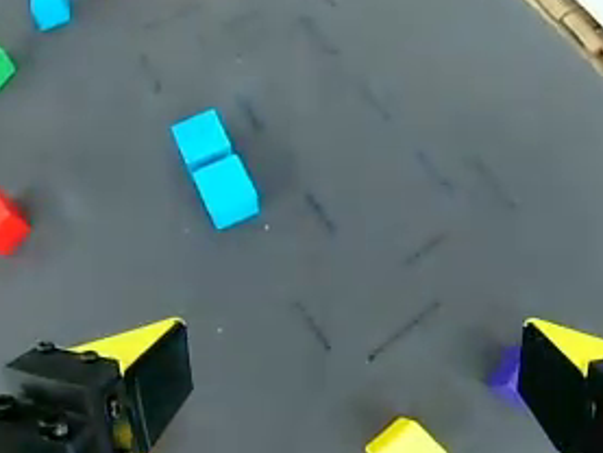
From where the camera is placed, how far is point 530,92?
332 mm

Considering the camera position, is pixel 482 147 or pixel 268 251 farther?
pixel 482 147

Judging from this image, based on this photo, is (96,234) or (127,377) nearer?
(127,377)

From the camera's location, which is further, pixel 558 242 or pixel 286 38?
pixel 286 38

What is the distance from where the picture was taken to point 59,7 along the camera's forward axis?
0.33 m

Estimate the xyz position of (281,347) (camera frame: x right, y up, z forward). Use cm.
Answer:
(-1.3, -7.1, 26.6)

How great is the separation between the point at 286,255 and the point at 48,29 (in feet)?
0.97

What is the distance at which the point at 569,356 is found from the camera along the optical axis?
0.08 m

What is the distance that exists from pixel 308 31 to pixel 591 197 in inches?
10.26

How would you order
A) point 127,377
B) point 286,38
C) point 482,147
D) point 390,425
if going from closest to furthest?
point 127,377
point 390,425
point 482,147
point 286,38

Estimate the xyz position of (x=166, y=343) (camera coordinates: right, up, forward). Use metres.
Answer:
(-0.033, -0.029, 0.106)

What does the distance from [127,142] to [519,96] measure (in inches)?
11.94

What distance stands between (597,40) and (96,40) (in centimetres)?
153.6

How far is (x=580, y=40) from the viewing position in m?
1.27

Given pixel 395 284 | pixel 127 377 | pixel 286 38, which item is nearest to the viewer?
pixel 127 377

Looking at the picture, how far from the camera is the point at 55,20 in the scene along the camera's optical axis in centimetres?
33.7

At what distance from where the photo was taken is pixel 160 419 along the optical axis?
9.9 centimetres

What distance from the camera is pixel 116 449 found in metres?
0.08

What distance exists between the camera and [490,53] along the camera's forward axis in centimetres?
34.5

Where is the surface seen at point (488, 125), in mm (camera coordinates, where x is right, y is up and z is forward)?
(140, 75, 320)

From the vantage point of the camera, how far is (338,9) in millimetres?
355

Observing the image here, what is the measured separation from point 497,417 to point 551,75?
28.3 centimetres

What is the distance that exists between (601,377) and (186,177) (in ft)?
0.90
